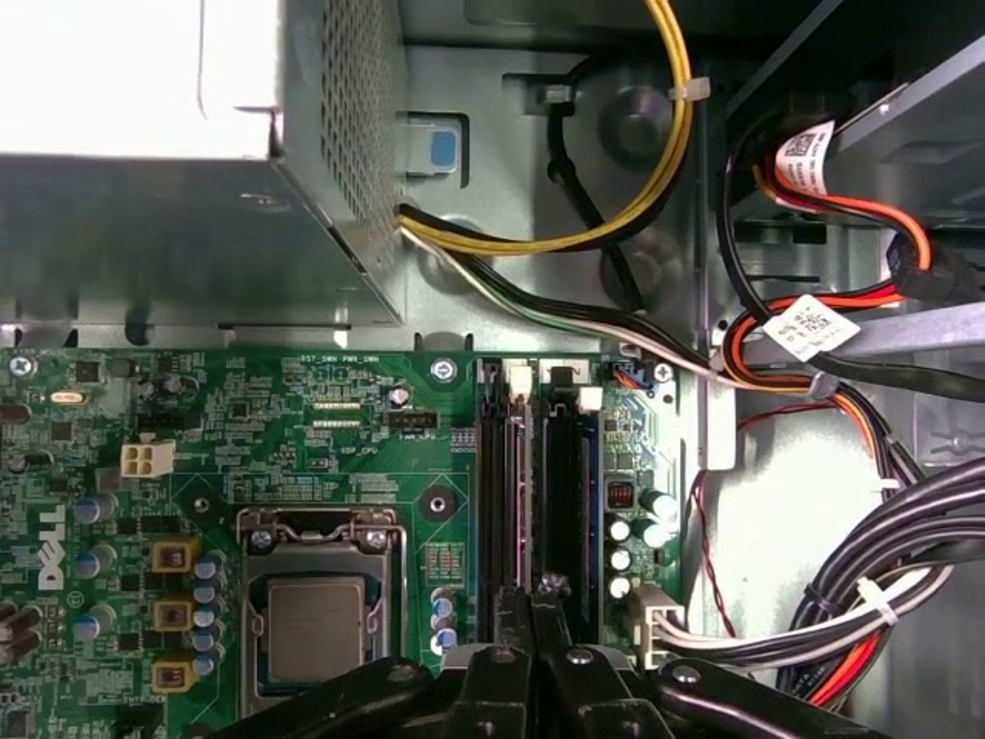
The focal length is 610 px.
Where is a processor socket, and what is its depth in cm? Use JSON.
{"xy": [316, 616], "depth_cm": 18.9}
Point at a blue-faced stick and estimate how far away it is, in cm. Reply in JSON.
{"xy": [593, 481], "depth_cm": 17.7}
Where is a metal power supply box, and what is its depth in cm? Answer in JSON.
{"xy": [154, 153], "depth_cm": 5.7}
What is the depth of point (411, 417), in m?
0.198
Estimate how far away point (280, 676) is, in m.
0.188
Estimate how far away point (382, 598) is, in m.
0.192
